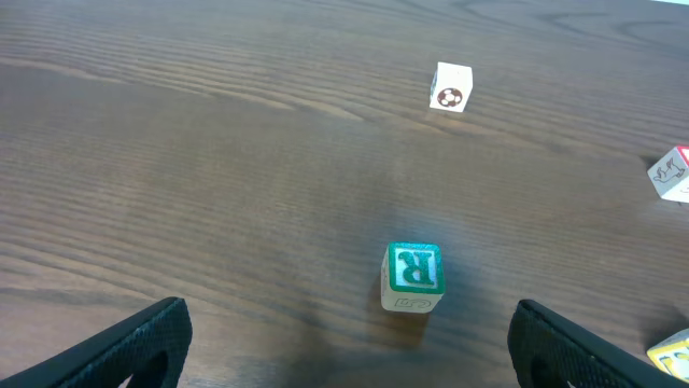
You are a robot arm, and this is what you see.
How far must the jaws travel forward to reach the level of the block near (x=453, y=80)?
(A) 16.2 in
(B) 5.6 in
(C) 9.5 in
C
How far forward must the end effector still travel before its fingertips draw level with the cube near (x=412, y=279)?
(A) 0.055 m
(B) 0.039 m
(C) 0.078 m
C
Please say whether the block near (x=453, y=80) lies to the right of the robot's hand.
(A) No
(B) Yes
B
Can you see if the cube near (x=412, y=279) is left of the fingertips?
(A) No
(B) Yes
A
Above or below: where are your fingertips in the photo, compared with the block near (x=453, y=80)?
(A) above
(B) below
B
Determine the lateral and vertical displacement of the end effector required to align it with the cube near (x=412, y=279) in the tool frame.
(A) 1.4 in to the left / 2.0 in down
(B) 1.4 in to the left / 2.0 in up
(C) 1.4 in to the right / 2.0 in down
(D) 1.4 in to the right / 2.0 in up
C
